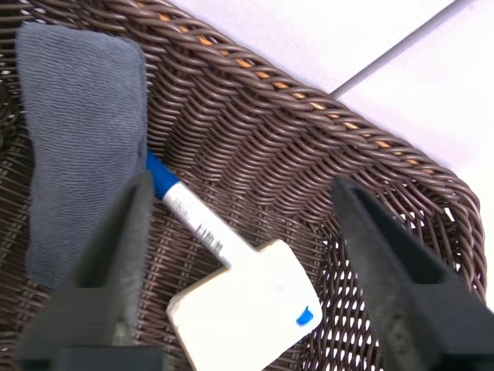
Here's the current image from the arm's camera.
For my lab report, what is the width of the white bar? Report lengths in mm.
~90 millimeters.

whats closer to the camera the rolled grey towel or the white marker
The rolled grey towel.

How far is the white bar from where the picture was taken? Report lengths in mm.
~206 millimeters.

